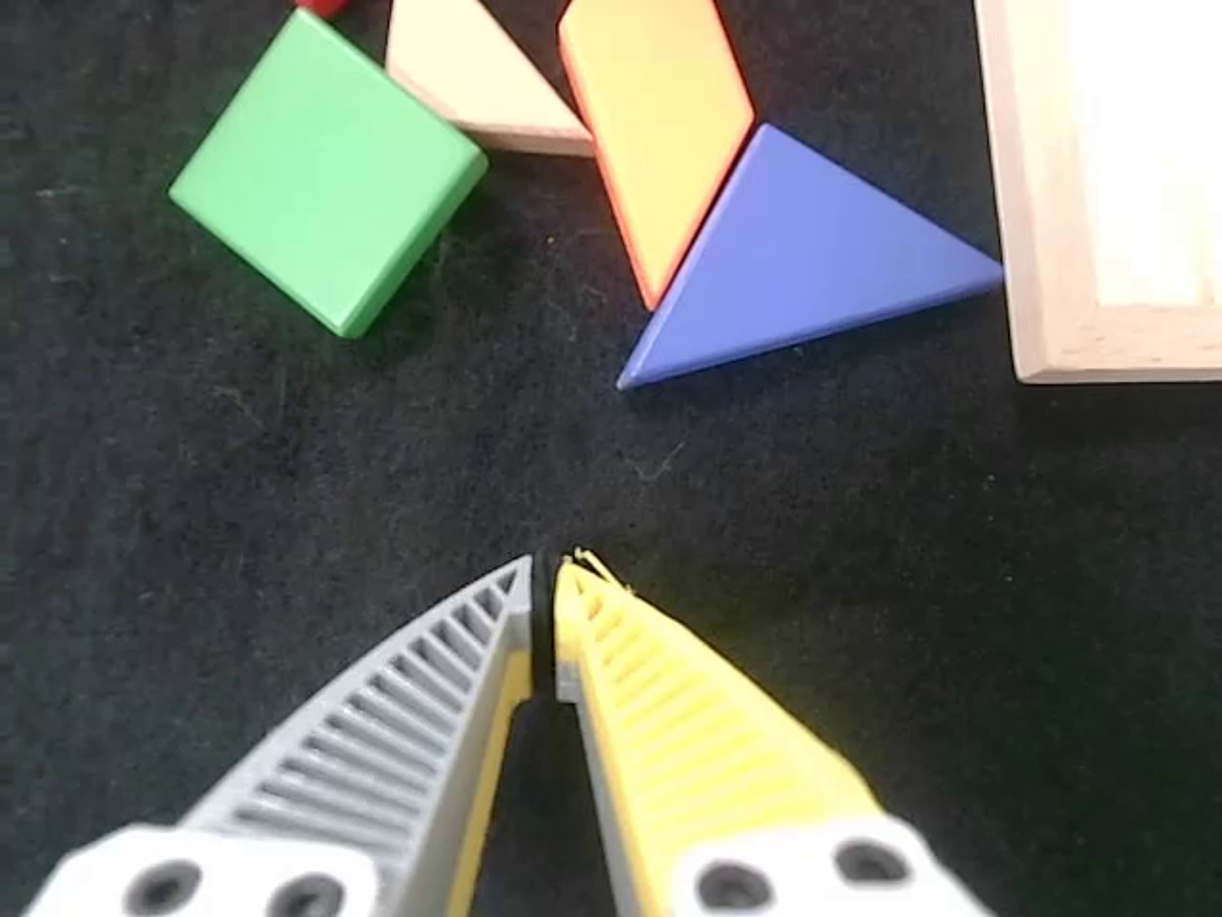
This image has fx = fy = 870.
the green square at <329, 167>_width: 3.6 cm
